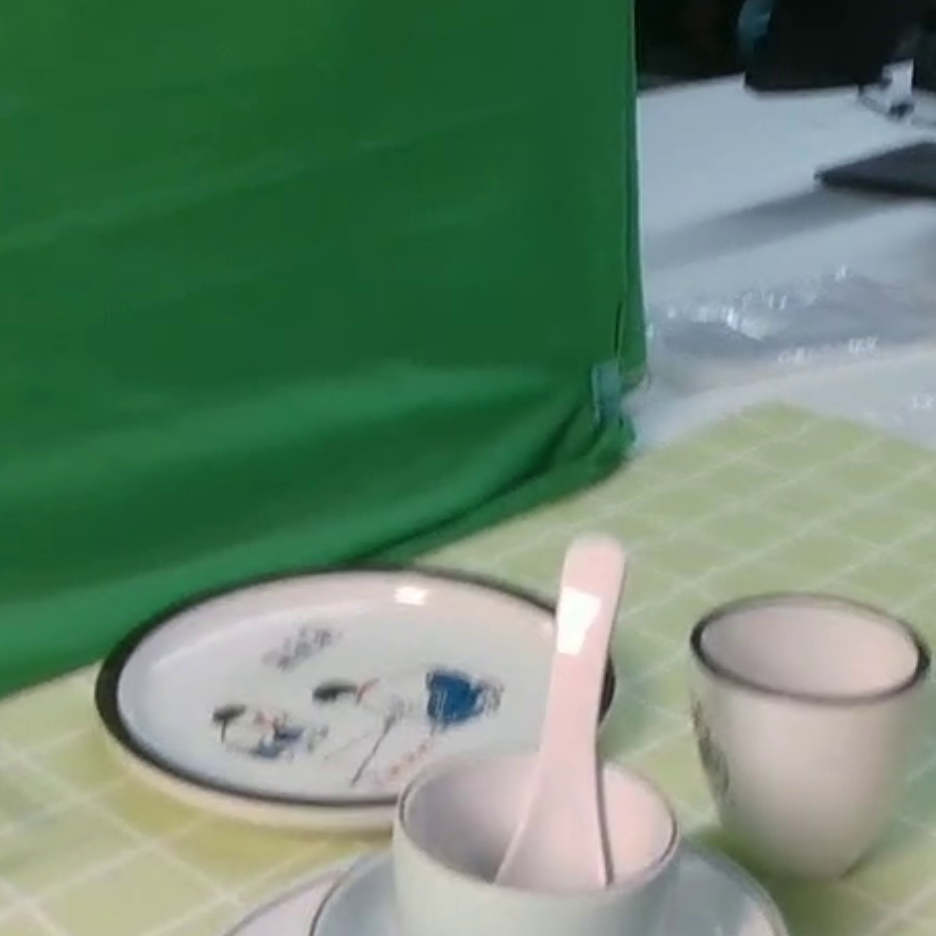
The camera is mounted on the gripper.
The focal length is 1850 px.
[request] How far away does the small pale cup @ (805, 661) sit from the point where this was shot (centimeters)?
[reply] Around 62.2 cm.
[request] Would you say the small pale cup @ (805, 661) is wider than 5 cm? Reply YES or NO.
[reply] YES.
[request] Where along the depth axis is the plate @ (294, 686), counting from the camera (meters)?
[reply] I'd estimate 0.705 m.
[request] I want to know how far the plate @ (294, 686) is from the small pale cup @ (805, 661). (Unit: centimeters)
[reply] Somewhere around 20.3 cm.
